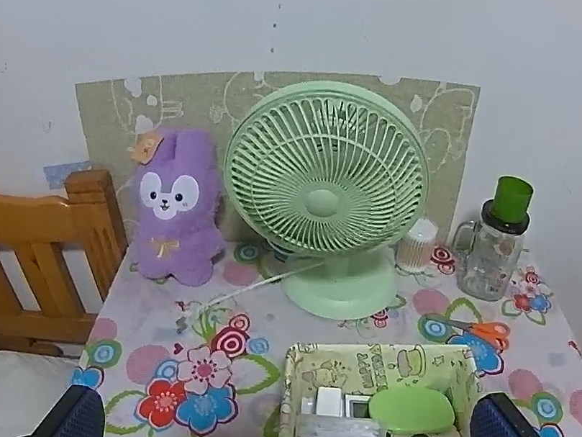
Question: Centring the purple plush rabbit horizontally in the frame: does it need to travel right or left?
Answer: right

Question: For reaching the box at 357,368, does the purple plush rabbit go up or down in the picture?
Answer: down

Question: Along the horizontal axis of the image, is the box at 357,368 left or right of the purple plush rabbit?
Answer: right

